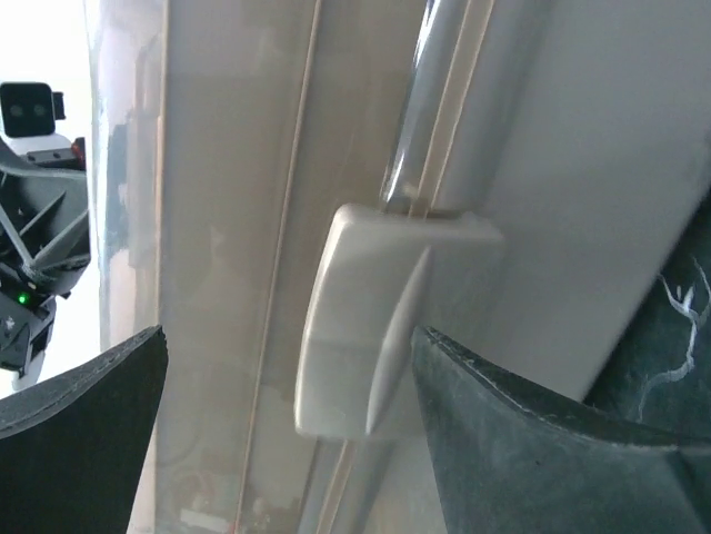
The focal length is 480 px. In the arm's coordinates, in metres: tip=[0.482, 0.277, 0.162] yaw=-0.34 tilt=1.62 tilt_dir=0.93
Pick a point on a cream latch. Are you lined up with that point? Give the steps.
Cream latch: pixel (378, 323)
Spot straight below the gripper: (705, 386)
Error right in the image ≈ 0.004 m
Error up in the image ≈ 0.006 m
Image right, in the arm's axes = (cos(yaw), sin(yaw)) = (cos(-0.34), sin(-0.34)) = (0.943, -0.333)
Image up, in the arm's axes = (-sin(yaw), cos(yaw)) = (0.333, 0.943)
Move = error right × image right + error up × image up = 0.004 × (0.943, -0.333) + 0.006 × (0.333, 0.943) = (0.006, 0.004) m
Target = tip + move = (0.482, 0.277) + (0.006, 0.004) = (0.488, 0.281) m
Length of the move = √(0.006² + 0.004²) = 0.007 m
Lined up (within 0.02 m)? 0.007 < 0.02, so yes
